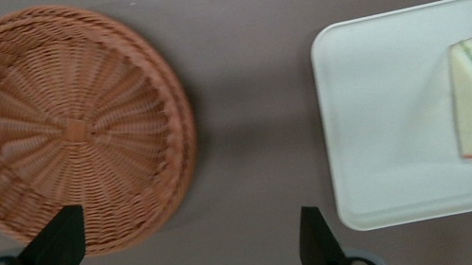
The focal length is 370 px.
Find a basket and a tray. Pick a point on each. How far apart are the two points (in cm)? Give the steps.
Basket: at (63, 112), depth: about 44.4 cm
Tray: at (400, 171), depth: about 45.8 cm
Difference across the image: about 42.2 cm
Depth difference = 45.8 - 44.4 = 1.4 cm
Straight-line distance = sqrt(difference across the image^2 + depth difference^2) = sqrt(42.2^2 + 1.4^2) = 42.2 cm
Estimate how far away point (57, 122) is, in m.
0.448
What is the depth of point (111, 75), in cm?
43.1
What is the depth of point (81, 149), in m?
0.453
